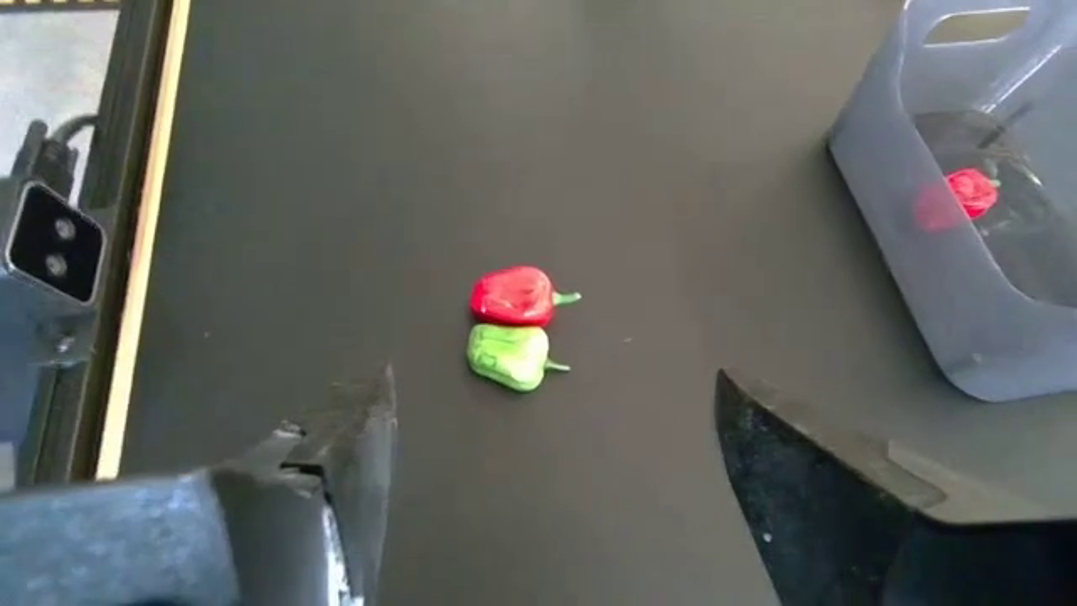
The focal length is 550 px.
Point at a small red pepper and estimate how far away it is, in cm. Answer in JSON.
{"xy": [514, 295], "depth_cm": 25.3}
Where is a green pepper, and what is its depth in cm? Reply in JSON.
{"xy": [507, 350], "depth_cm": 24.4}
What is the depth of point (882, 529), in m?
0.061
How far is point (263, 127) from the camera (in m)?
0.309
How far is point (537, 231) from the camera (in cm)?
29.2
